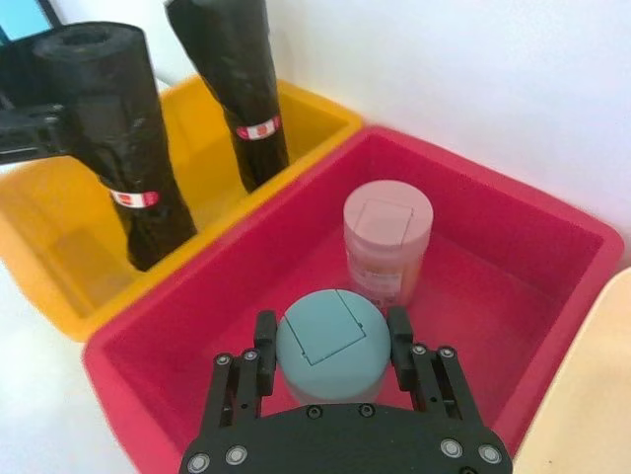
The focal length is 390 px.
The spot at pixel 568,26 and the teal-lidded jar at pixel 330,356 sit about 0.188 m from each other.
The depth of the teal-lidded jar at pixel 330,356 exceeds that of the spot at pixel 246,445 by 0.051 m.
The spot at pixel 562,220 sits 0.221 m from the camera.
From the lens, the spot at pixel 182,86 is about 0.352 m away.
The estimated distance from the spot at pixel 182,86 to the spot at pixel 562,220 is 0.321 m.
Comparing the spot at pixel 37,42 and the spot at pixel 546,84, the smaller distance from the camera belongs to the spot at pixel 37,42.
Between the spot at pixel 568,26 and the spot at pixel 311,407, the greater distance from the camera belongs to the spot at pixel 568,26.
